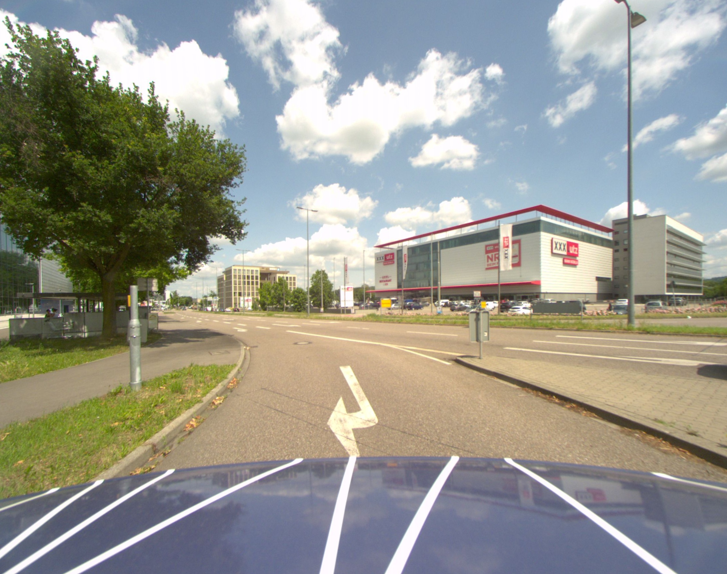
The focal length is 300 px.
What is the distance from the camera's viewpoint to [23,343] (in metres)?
13.6

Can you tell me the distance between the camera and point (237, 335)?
18.2m

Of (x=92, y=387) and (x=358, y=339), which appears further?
(x=358, y=339)

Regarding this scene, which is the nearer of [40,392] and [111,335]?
[40,392]

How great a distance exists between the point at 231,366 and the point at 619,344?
11694 millimetres

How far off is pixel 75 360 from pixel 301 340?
792cm

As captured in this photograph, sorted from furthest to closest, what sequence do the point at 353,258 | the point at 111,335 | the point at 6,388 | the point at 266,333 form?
1. the point at 353,258
2. the point at 266,333
3. the point at 111,335
4. the point at 6,388

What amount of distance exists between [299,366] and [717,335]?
12.7 metres

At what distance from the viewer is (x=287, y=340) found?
1452 centimetres

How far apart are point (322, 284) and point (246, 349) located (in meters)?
58.2

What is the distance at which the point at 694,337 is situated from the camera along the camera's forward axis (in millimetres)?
9890

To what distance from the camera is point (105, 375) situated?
7.14 meters

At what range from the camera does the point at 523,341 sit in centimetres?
1121

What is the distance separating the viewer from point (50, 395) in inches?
226

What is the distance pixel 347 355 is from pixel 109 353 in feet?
26.1

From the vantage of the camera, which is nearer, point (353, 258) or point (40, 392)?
point (40, 392)

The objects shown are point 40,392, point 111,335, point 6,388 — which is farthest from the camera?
point 111,335

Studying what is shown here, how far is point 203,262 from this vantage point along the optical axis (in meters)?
16.4

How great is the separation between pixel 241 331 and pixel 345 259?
4089 cm

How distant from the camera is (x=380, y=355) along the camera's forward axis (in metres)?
9.71

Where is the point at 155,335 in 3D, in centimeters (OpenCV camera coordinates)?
(-1211, 283, 1701)

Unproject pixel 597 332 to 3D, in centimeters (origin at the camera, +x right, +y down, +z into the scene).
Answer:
(900, 179, 1197)

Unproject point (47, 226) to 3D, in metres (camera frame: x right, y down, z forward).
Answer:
(-9.16, -1.72, 8.57)
